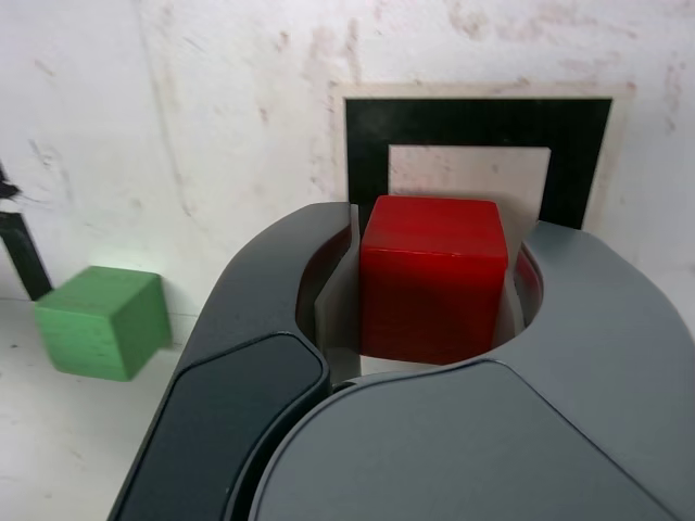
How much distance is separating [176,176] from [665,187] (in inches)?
7.79

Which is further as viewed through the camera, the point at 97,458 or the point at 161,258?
the point at 97,458

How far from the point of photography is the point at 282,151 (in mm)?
175

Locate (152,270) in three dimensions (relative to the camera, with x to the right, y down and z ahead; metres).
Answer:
(-0.098, 0.005, 0.217)

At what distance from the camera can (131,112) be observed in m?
0.178

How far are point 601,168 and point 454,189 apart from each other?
2.12 inches

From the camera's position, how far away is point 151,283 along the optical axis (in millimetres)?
212

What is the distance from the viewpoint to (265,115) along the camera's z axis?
0.169 meters

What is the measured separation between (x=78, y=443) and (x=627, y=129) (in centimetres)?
37.7

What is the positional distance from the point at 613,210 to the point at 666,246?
0.028 metres

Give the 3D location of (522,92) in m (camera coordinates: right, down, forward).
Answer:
(0.064, -0.060, 0.150)

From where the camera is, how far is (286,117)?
169mm

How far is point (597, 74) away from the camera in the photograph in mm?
144

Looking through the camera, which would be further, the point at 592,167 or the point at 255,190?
the point at 255,190

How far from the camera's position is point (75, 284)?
20.6cm

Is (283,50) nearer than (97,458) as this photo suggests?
Yes

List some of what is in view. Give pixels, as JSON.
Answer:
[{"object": "red cube", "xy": [433, 276]}]

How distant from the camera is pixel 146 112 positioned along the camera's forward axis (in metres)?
0.177
